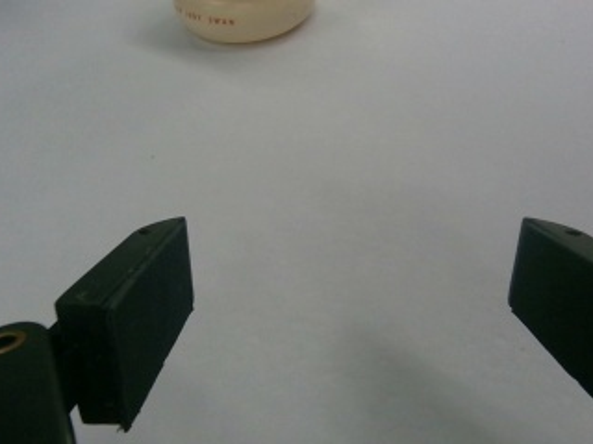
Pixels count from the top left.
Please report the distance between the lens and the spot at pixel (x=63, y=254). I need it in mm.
Approximately 182 millimetres.
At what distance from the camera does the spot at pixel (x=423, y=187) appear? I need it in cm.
Roughly 18.6 centimetres from the viewpoint.
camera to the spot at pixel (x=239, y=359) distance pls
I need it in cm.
Somewhere near 14.6 centimetres.
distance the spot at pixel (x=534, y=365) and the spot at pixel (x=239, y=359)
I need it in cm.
approx 10.3 centimetres
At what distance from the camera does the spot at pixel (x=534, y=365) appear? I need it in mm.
Maybe 135 millimetres.
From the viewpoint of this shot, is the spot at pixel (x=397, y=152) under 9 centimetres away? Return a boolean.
false
